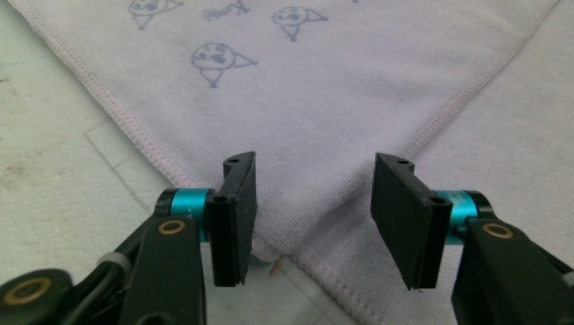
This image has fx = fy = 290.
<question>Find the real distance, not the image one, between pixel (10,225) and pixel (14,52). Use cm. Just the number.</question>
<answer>9.8</answer>
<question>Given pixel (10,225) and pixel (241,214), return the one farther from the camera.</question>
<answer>pixel (10,225)</answer>
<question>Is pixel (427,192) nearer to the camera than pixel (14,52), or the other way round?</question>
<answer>pixel (427,192)</answer>
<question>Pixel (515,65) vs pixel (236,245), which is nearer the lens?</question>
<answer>pixel (236,245)</answer>
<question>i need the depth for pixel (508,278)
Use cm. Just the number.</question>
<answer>5.4</answer>
